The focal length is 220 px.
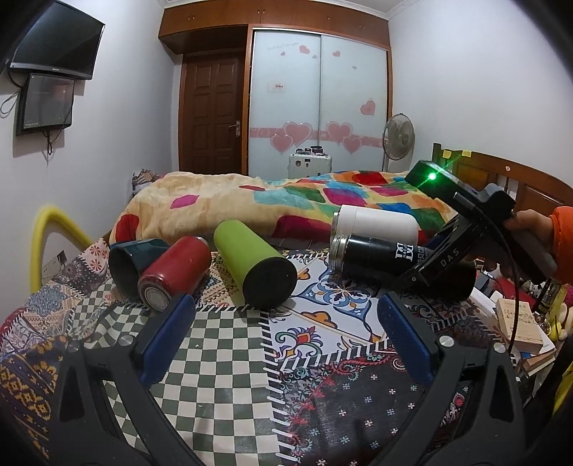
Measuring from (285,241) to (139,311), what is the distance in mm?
433

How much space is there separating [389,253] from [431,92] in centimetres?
194.3

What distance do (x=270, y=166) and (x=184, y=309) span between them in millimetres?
2153

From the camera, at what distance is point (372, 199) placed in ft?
2.798

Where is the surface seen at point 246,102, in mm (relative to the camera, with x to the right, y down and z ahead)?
(-389, -1227, 1826)

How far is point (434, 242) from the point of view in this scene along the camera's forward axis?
0.257 meters

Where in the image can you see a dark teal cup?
(125, 264)

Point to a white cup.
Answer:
(376, 222)

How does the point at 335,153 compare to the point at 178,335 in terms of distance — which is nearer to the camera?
the point at 178,335

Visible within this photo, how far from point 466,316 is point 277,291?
254mm

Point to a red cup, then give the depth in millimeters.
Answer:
(172, 272), 211 millimeters

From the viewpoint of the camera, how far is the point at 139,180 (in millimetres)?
1542

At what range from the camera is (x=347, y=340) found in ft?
0.639

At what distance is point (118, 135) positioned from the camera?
126.2 centimetres

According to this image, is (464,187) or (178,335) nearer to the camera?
(178,335)

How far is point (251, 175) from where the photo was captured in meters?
2.152

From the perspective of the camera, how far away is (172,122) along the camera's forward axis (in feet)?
7.605

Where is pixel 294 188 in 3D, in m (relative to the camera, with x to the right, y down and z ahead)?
(0.027, -0.155, 0.796)

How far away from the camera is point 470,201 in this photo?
6.19 inches

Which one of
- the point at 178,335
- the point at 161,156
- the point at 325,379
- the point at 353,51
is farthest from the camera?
the point at 161,156

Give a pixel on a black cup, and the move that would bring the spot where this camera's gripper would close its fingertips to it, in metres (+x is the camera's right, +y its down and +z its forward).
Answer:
(376,256), offset (0.115, -0.002, 0.133)

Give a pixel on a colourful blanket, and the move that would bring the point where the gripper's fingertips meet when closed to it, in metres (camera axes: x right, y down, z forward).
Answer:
(287,201), offset (0.001, -0.122, 0.516)

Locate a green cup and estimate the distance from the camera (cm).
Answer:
(256, 269), 22.1 cm
